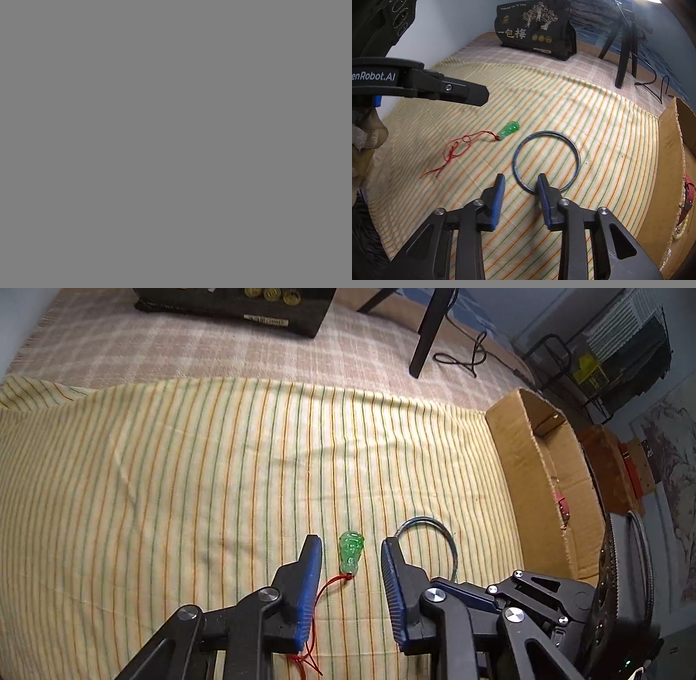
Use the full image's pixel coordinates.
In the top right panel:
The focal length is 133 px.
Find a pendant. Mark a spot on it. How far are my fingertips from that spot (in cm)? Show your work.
Where the fingertips would meet: at (522, 179), depth ≈ 12.9 cm
Pendant: at (509, 129), depth ≈ 16.1 cm
Forward = object depth − fingertip depth = 16.1 − 12.9 = 3.2 cm
Right of the fingertips ≈ -1.6 cm
Down from the fingertips ≈ -5.3 cm
Straight-line distance = √(forward² + right² + down²) = √(3.2² + (-1.6)² + (-5.3)²) = 6.4 cm
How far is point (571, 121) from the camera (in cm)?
15.5
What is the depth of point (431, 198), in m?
0.129
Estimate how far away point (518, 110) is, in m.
0.175
